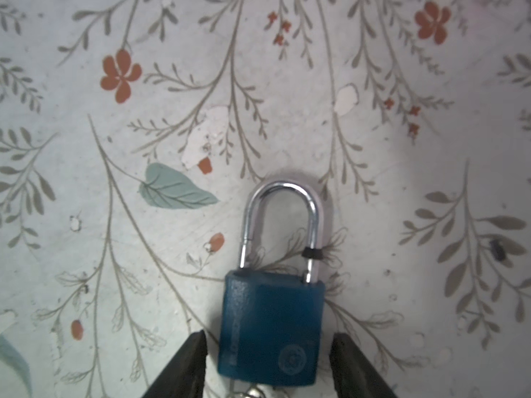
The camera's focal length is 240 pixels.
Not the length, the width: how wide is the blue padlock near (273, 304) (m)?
Probably around 0.037 m.
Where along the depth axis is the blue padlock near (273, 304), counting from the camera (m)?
It's roughly 0.087 m from the lens.
